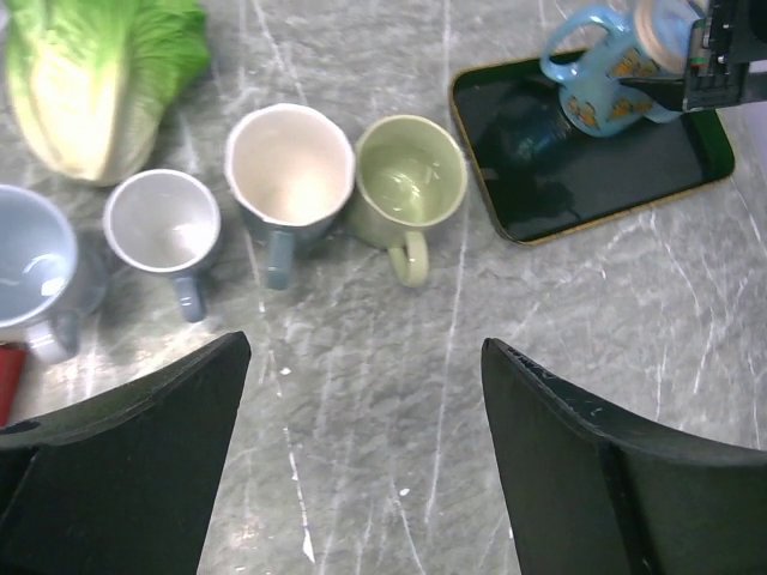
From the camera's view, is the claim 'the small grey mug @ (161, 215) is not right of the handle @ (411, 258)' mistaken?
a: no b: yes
a
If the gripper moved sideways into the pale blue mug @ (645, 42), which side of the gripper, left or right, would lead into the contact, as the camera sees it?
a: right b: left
a
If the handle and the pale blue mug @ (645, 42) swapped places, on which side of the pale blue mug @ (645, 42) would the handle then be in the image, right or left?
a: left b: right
b
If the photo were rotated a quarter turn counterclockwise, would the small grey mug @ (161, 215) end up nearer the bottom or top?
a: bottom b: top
a
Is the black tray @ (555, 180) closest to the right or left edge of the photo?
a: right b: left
a
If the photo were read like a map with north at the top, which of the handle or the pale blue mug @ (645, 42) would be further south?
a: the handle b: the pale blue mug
a
